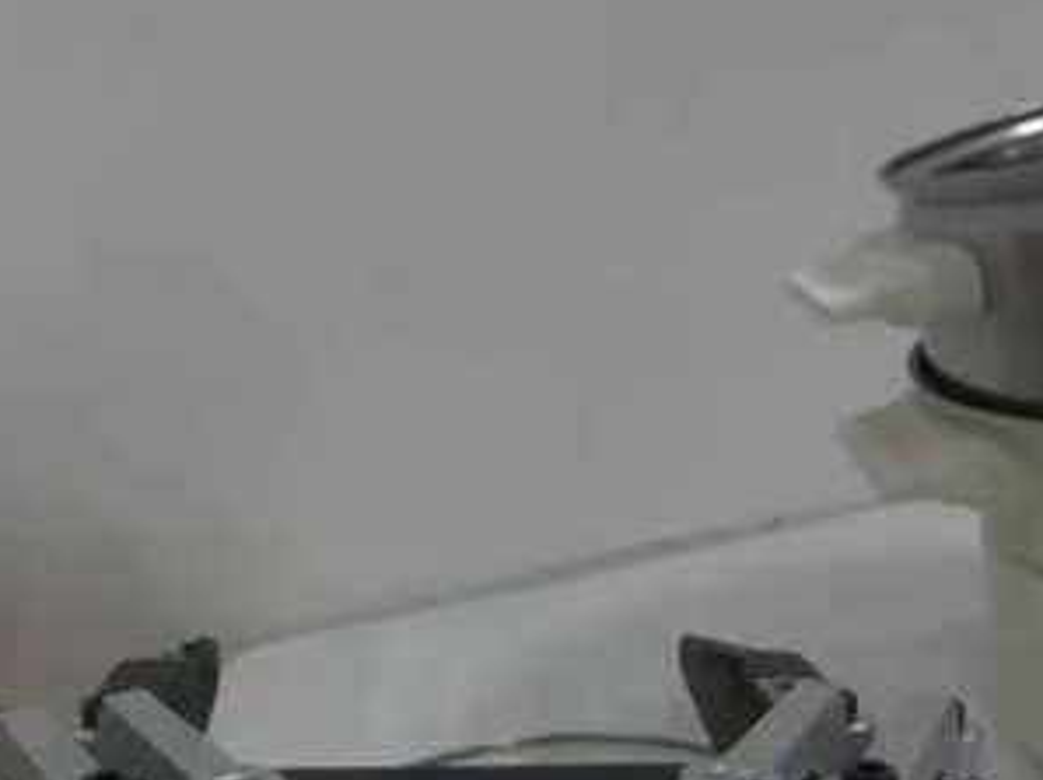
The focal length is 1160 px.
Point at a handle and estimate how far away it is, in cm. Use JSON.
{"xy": [908, 281], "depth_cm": 34.5}
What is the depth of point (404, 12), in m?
0.688
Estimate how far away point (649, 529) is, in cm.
73.5
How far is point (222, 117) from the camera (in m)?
0.719
